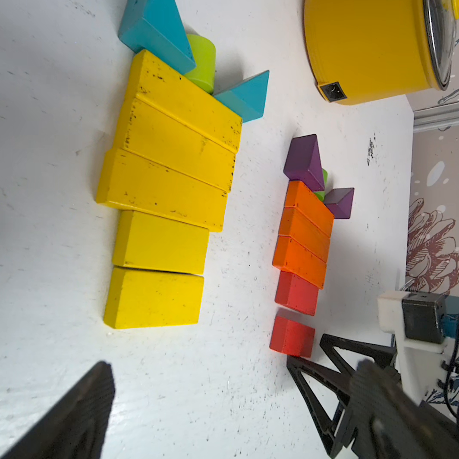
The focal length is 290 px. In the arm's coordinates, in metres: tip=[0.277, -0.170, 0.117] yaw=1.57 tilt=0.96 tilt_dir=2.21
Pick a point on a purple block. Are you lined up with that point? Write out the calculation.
Purple block: pixel (301, 168)
Where the gripper would land if it went straight down: (93, 311)
Offset right in the picture ≈ 0.191 m
Offset up in the picture ≈ 0.096 m
Picture right, in the arm's axes = (cos(yaw), sin(yaw)) = (cos(1.57), sin(1.57)) = (0.001, 1.000)
Picture up, in the arm's axes = (-sin(yaw), cos(yaw)) = (-1.000, 0.001)
Move = offset right × picture right + offset up × picture up = 0.191 × (0.001, 1.000) + 0.096 × (-1.000, 0.001) = (-0.096, 0.191) m
Goal = tip + move = (0.277, -0.170) + (-0.096, 0.191) = (0.181, 0.021) m
Distance to move = √((-0.096)² + 0.191²) = 0.214 m
Lined up (within 0.02 m)? 0.214 ≥ 0.02, so no
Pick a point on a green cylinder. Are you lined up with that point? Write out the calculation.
Green cylinder: pixel (203, 48)
Where the gripper would land if it went straight down: (93, 311)
Offset right in the picture ≈ 0.064 m
Offset up in the picture ≈ 0.160 m
Picture right, in the arm's axes = (cos(yaw), sin(yaw)) = (cos(1.57), sin(1.57)) = (0.001, 1.000)
Picture up, in the arm's axes = (-sin(yaw), cos(yaw)) = (-1.000, 0.001)
Move = offset right × picture right + offset up × picture up = 0.064 × (0.001, 1.000) + 0.160 × (-1.000, 0.001) = (-0.160, 0.064) m
Goal = tip + move = (0.277, -0.170) + (-0.160, 0.064) = (0.117, -0.106) m
Distance to move = √((-0.160)² + 0.064²) = 0.172 m
Lined up (within 0.02 m)? 0.172 ≥ 0.02, so no
